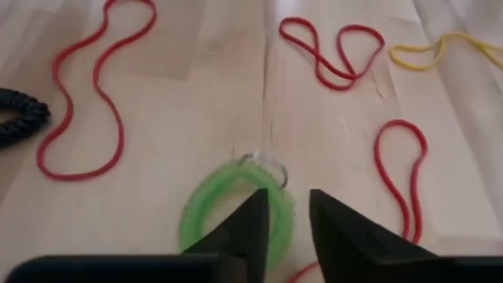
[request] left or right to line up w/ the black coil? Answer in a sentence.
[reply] It's left for the black coil.
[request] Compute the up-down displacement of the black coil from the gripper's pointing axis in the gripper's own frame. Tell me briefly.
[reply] 0.024 m up in the wrist view.
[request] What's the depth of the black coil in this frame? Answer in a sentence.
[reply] The camera is 0.127 m from the black coil.
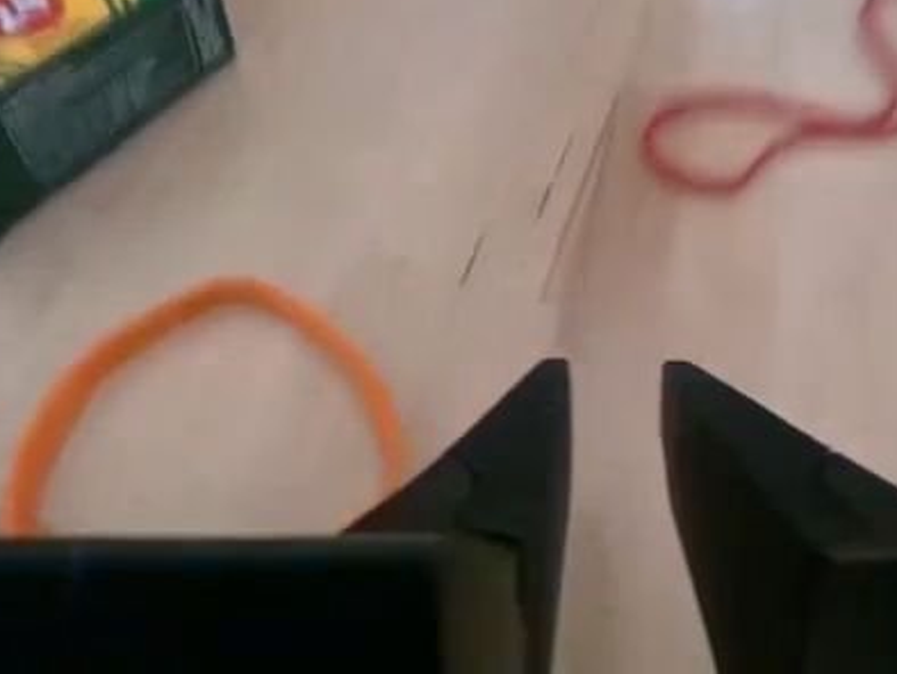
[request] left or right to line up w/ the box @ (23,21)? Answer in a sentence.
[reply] It's left for the box.
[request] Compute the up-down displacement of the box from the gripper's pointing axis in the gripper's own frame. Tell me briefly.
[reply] 0.053 m up in the wrist view.
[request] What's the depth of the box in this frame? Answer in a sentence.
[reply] The camera is 0.134 m from the box.
